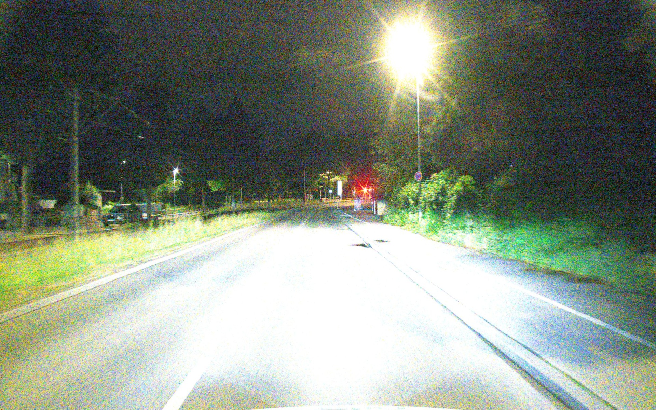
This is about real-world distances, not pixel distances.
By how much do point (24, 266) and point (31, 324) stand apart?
3.56 m

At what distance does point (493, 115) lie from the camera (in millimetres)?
20576

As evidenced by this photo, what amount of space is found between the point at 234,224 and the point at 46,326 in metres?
25.3

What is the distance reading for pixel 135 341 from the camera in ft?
20.5

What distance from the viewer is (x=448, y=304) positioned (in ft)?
27.5

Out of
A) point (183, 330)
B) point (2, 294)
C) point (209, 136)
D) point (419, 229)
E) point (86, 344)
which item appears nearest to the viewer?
point (86, 344)

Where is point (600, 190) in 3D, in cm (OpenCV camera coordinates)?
(620, -24, 1283)

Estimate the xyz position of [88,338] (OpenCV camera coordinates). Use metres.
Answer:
(-2.81, 1.50, 6.33)

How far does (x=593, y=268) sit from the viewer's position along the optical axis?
32.7ft

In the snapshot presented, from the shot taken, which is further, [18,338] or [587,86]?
[587,86]

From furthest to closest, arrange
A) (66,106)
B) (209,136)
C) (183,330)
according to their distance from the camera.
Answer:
(209,136), (66,106), (183,330)

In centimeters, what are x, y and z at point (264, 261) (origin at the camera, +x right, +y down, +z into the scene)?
(-182, 151, 1466)

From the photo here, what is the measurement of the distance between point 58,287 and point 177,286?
6.62 ft

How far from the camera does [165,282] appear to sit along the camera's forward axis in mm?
10785

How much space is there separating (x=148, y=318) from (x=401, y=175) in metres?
32.1

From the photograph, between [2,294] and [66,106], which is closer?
[2,294]

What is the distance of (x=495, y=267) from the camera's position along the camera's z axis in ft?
38.9

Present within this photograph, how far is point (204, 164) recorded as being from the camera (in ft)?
229

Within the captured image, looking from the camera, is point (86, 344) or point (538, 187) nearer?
point (86, 344)

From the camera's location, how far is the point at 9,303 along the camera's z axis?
26.1ft

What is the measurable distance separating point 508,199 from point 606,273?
4.56m

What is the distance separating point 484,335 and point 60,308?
20.2 feet

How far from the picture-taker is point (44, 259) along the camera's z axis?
11.3 meters
